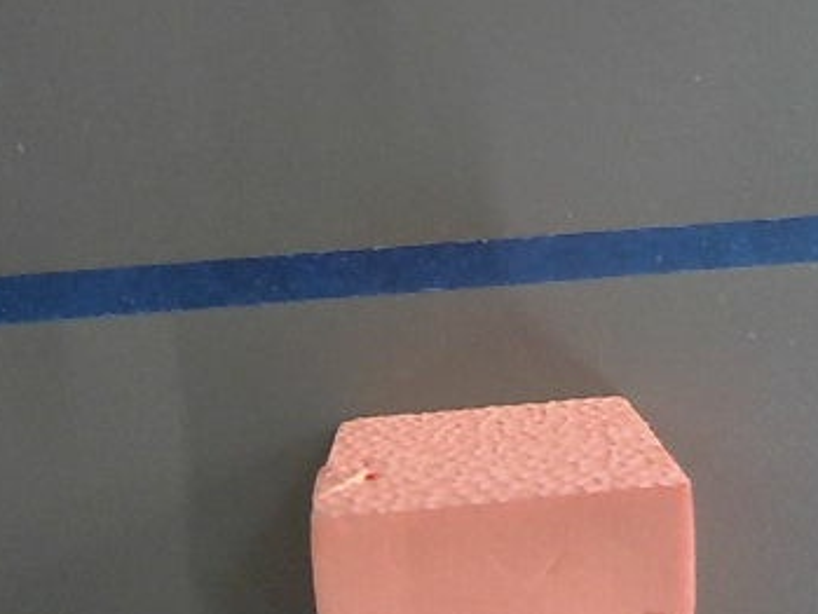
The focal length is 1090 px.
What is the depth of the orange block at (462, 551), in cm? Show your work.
Real size: about 5.8 cm
Edges: (312, 551), (692, 551)
Apparent size = 692 - 312 = 380 px
Depth = focal length * real size / apparent size = 1090 * 5.8 / 380 = 16.6 cm
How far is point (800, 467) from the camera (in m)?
0.230
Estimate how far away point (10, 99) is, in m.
0.221
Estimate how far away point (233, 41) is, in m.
0.224
